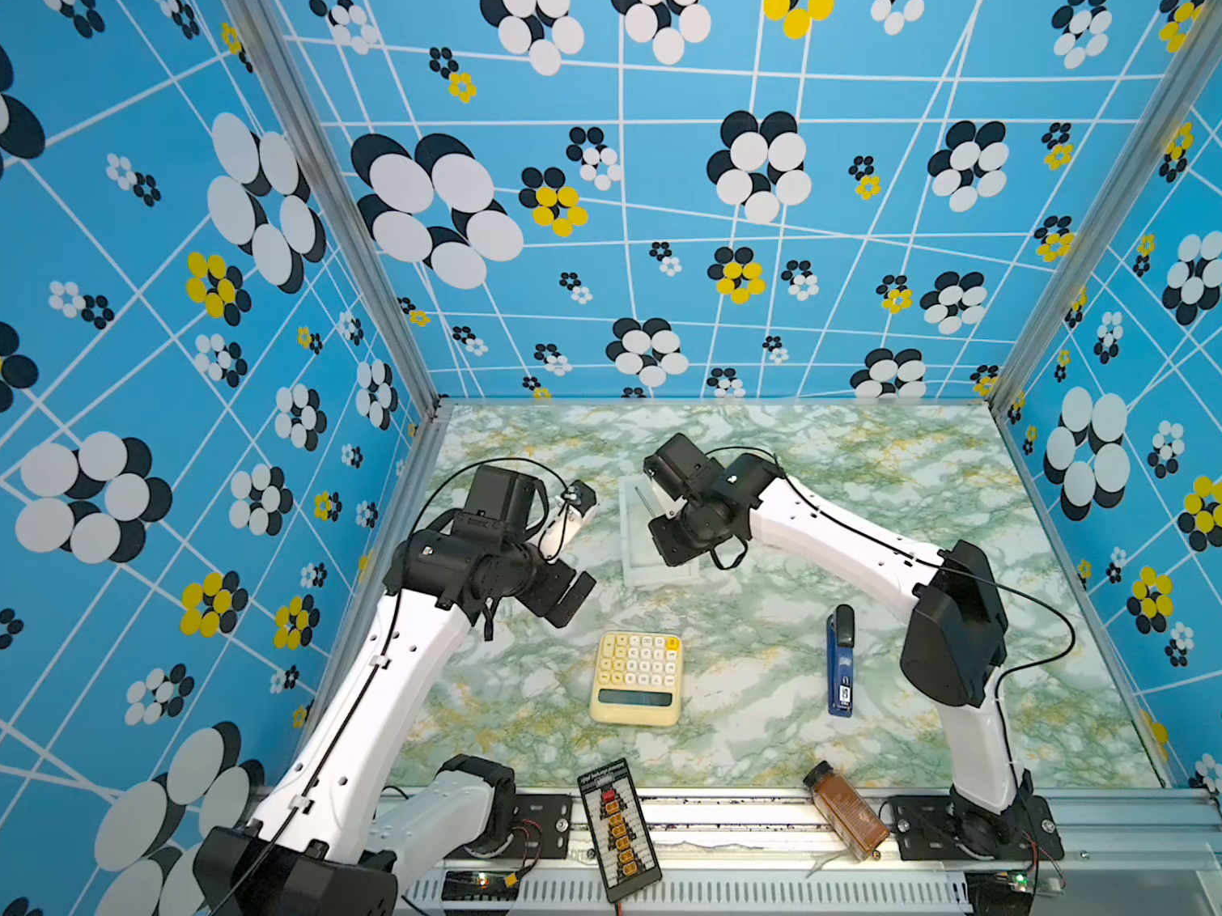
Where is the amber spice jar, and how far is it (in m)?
(860, 830), 0.711 m
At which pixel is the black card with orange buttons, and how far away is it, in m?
(611, 803), 0.749 m
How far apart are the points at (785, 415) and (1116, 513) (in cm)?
56.9
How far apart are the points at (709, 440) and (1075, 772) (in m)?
0.751
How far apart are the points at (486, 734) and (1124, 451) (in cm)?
104.3
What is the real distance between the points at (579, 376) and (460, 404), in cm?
25.1
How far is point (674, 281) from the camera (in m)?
1.059
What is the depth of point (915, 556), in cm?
52.6
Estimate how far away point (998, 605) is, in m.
0.539
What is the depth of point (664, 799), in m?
0.783
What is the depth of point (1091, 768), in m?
0.790
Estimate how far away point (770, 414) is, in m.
1.212
